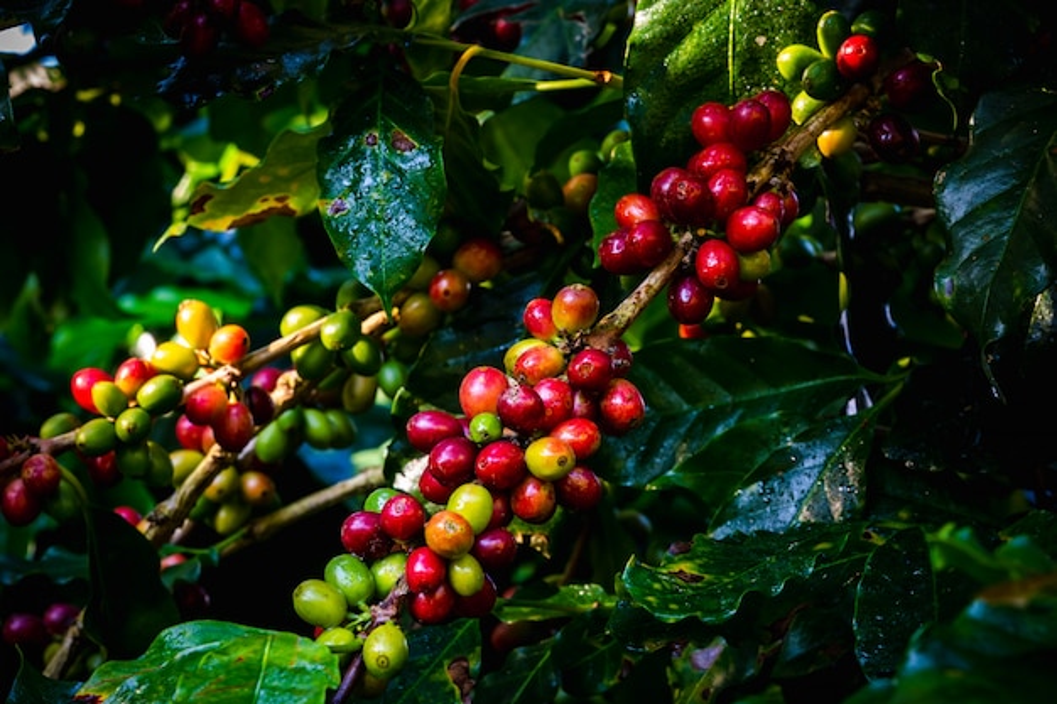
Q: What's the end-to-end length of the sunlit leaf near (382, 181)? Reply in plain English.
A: About 6.7 cm, I think.
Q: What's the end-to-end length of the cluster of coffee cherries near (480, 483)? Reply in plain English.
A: About 10.1 cm, I think.
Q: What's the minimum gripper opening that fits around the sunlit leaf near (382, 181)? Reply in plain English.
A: About 3.5 cm.
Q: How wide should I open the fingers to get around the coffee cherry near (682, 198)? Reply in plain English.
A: Something like 1.4 cm.
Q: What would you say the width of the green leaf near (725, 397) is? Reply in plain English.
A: It's about 3.7 cm across.
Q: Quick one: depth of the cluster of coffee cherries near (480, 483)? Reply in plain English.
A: The camera is 38.1 cm from the cluster of coffee cherries near (480, 483).
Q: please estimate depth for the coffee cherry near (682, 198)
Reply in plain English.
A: 39.3 cm.
